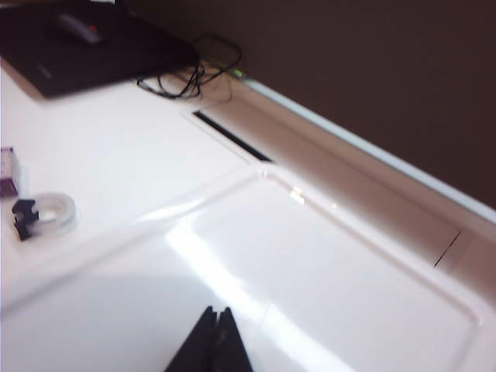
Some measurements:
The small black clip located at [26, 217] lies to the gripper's left.
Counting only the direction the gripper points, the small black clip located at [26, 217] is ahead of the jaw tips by 0.188m.
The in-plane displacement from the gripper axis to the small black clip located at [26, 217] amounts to 0.196m to the left and 0.108m down.
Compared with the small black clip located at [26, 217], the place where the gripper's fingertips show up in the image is lower.
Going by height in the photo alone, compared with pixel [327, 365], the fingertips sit higher.
